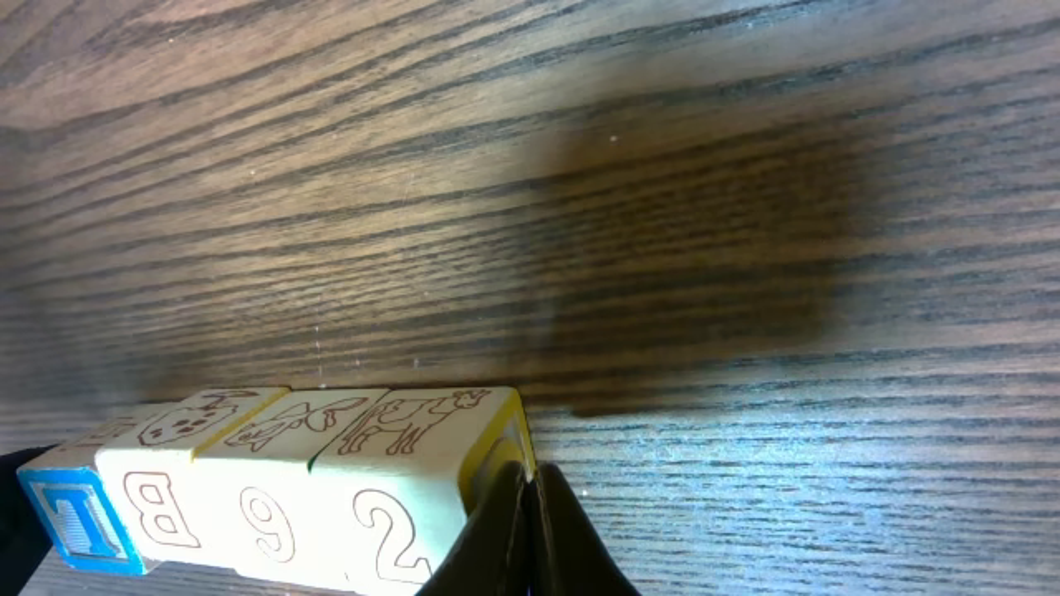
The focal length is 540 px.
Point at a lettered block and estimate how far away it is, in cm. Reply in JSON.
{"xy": [153, 485], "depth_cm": 11.2}
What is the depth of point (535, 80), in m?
0.090
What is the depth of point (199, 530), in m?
0.112
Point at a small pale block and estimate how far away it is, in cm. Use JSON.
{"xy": [399, 474], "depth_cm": 8.9}
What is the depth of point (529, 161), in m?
0.094
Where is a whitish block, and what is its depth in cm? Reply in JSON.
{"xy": [270, 522], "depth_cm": 10.3}
